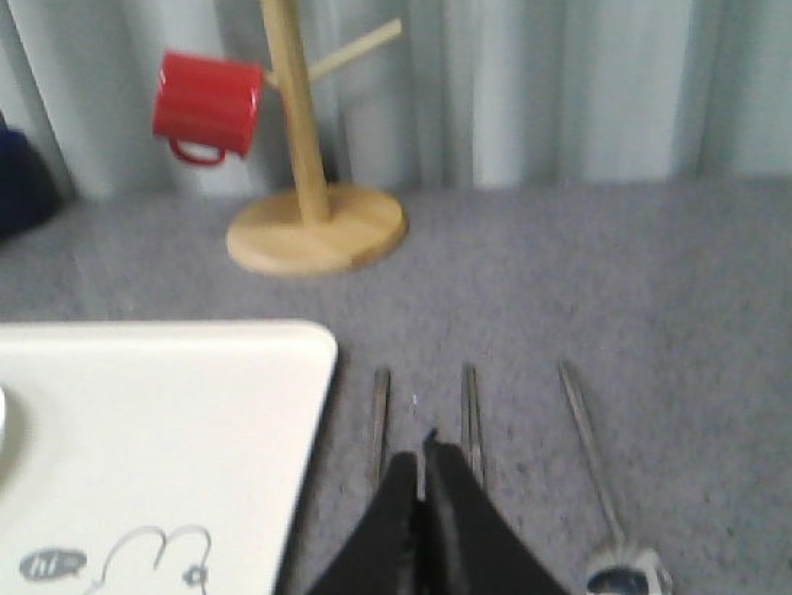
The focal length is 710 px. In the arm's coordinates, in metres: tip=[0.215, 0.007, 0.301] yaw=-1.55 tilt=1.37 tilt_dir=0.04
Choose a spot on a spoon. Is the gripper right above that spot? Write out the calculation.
Spoon: pixel (628, 584)
Going straight down, the gripper lands: below the picture
Gap right in the picture ~ 0.074 m
Gap up in the picture ~ 0.120 m
Picture right, in the arm's axes = (cos(yaw), sin(yaw)) = (cos(-1.55), sin(-1.55)) = (0.021, -1.000)
Picture up, in the arm's axes = (-sin(yaw), cos(yaw)) = (1.000, 0.021)
Move = gap right * picture right + gap up * picture up = 0.074 * (0.021, -1.000) + 0.120 * (1.000, 0.021) = (0.122, -0.071) m
Target = tip + move = (0.215, 0.007) + (0.122, -0.071) = (0.337, -0.064) m
Length of the move = sqrt(0.122**2 + (-0.071)**2) = 0.141 m
Lined up (within 0.02 m)? 0.141 >= 0.02, so no
